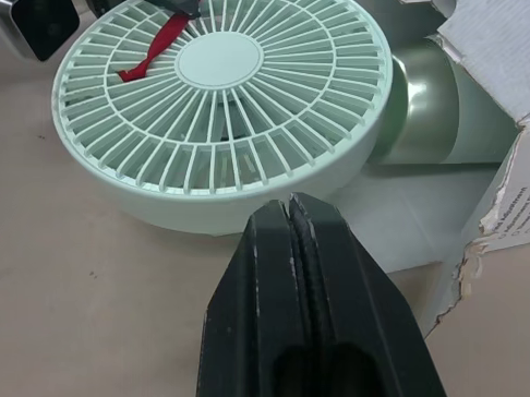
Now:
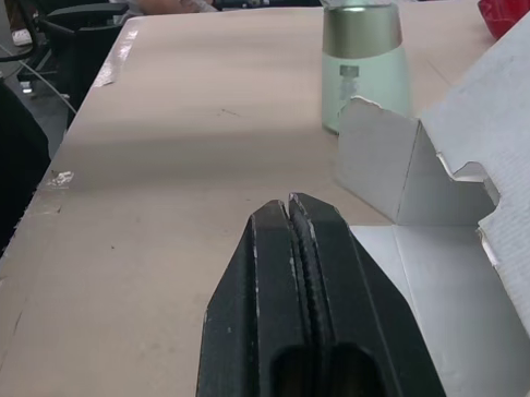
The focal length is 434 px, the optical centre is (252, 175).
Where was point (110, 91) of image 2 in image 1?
out of view
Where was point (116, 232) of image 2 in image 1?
[46, 123]
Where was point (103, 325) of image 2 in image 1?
[50, 212]
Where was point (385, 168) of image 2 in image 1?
hidden
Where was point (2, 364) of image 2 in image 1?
out of view
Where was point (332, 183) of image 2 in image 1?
hidden
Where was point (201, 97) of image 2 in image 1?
out of view
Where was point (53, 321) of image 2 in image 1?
out of view
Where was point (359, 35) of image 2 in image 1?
out of view
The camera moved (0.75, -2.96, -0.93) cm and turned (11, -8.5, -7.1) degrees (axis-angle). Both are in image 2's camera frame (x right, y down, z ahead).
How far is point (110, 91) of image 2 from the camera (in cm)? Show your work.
Same point in image 1: out of view, so can't triangulate
Depth ≈ 45.3 cm
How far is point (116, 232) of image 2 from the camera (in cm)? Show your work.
Same point in image 1: (46, 123)
Lens distortion: small
Corrected for the turn = (46, 123) rotated by (-11, 8.5, 7.1) degrees = (124, 187)
Disparity in y = 187 - 232 = -45 px
Pixels from centre = 187 - 175 = 12 px
Depth = (focal length * move down - pixels from centre * move ahead) / disparity = (434 * (-2.96) - 12 * (-0.93)) / (-45) = (-1284.64 - (-11.16)) / (-45) = -1273.48 / (-45) = 28.3 cm
